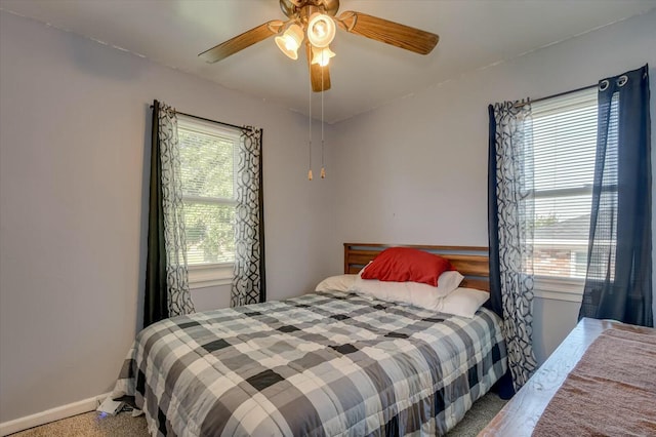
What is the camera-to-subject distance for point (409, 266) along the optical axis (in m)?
2.63

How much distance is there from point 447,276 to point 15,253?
9.91 feet

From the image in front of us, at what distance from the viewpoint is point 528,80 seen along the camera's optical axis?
239 centimetres

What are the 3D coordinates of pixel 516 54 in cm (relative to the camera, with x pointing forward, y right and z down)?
(242, 146, -127)

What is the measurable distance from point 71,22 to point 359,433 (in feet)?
9.67

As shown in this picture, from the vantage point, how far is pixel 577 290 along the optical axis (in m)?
2.12

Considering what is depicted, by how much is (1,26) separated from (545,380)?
3428 millimetres

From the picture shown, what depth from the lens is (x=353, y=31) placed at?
162 cm

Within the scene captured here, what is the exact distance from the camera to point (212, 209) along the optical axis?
2842mm

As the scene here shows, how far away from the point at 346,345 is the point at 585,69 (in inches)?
96.3

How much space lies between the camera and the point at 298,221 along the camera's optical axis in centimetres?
350

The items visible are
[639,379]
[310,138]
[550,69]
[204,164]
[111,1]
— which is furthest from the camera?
[310,138]

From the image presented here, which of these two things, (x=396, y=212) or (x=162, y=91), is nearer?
(x=162, y=91)

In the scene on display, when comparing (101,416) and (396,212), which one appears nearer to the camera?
(101,416)

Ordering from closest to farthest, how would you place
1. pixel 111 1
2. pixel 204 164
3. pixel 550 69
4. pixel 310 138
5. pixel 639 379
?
pixel 639 379 → pixel 111 1 → pixel 550 69 → pixel 204 164 → pixel 310 138

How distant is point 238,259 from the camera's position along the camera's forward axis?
2924 millimetres

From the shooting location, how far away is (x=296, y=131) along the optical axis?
3.52 m

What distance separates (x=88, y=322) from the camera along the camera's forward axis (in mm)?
2201

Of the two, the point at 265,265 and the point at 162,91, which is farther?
the point at 265,265

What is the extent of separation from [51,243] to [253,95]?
206 centimetres

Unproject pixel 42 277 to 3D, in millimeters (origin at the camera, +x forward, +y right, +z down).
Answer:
(2043, -1877, 388)

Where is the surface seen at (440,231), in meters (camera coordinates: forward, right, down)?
(2.87, 1.04, 0.12)

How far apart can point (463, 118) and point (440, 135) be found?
0.25 meters
